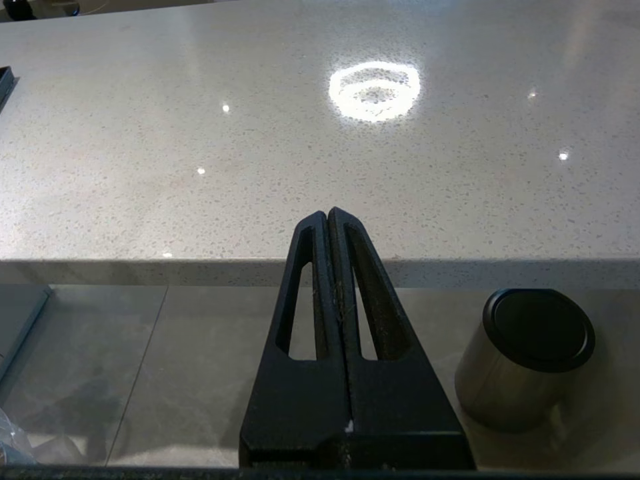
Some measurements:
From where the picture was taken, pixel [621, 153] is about 0.39 meters away.
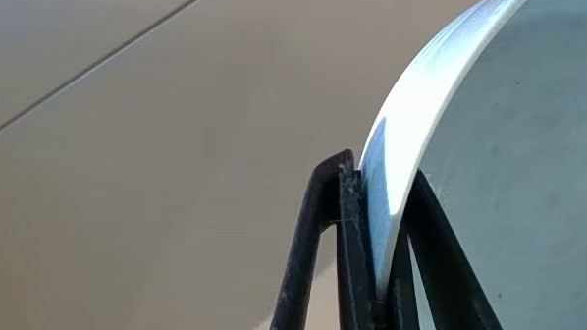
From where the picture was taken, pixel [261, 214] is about 0.41 meters away.
